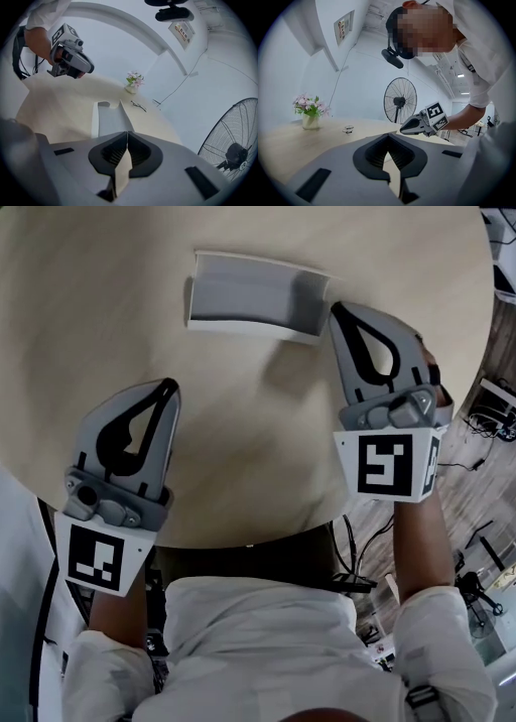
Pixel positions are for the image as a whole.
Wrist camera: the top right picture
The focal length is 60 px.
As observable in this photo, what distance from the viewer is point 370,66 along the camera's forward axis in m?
1.335

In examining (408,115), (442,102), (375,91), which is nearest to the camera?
(408,115)

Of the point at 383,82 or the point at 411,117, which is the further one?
the point at 383,82

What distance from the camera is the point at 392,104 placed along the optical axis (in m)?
0.970

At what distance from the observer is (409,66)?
1881 mm

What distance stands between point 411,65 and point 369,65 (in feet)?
5.030

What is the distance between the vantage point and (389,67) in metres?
1.549

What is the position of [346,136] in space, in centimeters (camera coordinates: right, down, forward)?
(-20.0, 16.4, 25.0)

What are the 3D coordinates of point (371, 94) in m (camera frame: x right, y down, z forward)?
(-0.360, -0.209, 1.369)

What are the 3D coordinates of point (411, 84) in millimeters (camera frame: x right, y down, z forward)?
(438, -354, 1030)

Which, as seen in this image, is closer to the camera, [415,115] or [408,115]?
[415,115]

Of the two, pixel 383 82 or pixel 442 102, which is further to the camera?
pixel 442 102

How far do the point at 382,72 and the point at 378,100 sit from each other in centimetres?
74.5

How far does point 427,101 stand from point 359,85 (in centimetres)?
270.8

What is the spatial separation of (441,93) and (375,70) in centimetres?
419.2

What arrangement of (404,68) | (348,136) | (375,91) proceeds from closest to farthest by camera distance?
(348,136)
(375,91)
(404,68)

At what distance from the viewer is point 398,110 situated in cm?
107.0

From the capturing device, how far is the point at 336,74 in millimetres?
990

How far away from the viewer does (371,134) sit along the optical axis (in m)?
0.328

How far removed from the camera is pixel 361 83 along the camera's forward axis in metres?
1.264

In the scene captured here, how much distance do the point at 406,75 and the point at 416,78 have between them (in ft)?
1.557

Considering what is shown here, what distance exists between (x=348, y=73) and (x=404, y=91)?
1.240 meters

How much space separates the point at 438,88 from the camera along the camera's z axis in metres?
2.882
